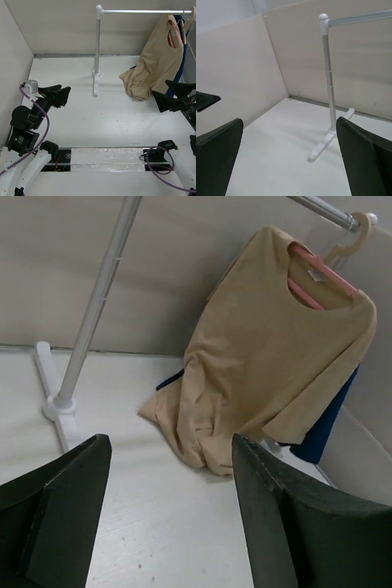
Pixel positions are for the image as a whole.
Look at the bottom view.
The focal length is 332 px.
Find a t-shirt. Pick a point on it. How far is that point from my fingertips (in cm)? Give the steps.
Where the fingertips would meet: pixel (169, 439), depth: about 14.9 cm
T-shirt: pixel (265, 356), depth: about 72.4 cm
Ahead = object depth - fingertip depth = 72.4 - 14.9 = 57.5 cm
Right of the fingertips: about 18.8 cm
Down from the fingertips: about -11.8 cm
Distance = sqrt(ahead^2 + right^2 + down^2) = sqrt(57.5^2 + 18.8^2 + (-11.8)^2) = 61.6 cm
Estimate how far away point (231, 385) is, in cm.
78.2
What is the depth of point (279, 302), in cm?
68.6
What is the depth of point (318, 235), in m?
0.89
